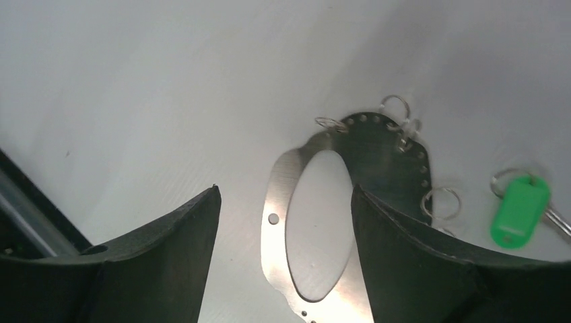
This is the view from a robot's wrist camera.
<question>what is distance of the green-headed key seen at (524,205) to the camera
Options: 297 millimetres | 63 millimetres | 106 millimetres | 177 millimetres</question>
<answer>177 millimetres</answer>
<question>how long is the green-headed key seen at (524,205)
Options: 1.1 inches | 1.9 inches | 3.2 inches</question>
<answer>1.9 inches</answer>
